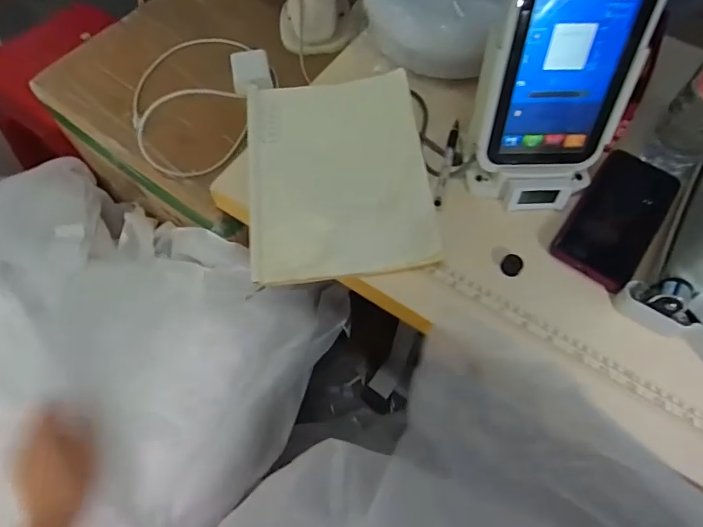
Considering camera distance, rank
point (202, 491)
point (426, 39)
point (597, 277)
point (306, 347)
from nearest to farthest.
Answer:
point (597, 277) → point (426, 39) → point (202, 491) → point (306, 347)

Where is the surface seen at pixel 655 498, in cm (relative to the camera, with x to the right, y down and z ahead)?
(19.5, 15.1, 30.0)

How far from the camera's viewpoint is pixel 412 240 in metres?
0.465

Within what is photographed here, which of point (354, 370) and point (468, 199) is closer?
point (468, 199)

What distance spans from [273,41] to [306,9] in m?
0.078

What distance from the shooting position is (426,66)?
1.883 ft

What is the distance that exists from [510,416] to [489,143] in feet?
0.854

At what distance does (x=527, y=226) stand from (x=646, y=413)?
0.667ft

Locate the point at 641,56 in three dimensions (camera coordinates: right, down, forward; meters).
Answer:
(0.254, -0.182, 0.410)

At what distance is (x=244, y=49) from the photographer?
0.705m

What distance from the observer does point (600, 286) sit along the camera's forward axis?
1.485 ft

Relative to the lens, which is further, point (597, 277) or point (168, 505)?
point (168, 505)

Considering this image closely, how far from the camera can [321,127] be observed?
543 millimetres

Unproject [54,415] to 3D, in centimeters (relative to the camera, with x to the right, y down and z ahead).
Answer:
(-29.5, 15.1, 46.4)

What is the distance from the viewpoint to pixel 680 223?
1.534 feet

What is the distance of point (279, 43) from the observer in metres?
0.747

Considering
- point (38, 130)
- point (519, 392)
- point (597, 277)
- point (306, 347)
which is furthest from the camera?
point (38, 130)

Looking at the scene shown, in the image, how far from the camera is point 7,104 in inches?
37.80

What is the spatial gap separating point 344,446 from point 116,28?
719 mm

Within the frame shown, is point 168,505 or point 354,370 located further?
point 354,370

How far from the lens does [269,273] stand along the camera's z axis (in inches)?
17.95

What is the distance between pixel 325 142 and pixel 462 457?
35.9 cm

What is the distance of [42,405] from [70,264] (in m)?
0.263
